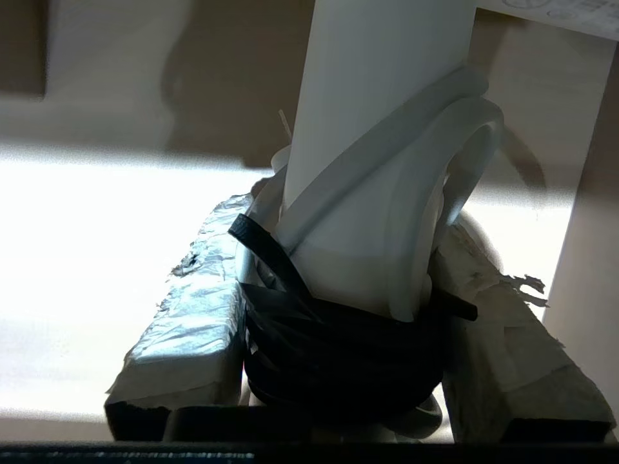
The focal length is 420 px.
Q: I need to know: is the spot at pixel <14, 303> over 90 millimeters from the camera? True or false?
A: true
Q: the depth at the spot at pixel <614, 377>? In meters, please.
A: 0.182 meters
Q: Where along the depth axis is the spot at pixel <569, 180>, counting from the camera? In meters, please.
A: 0.200 meters
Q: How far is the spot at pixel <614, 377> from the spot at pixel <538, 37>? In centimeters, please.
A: 15.3 centimeters
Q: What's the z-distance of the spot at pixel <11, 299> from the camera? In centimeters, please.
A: 18.7 centimeters
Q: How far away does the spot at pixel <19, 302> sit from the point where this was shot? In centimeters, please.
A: 18.8 centimeters
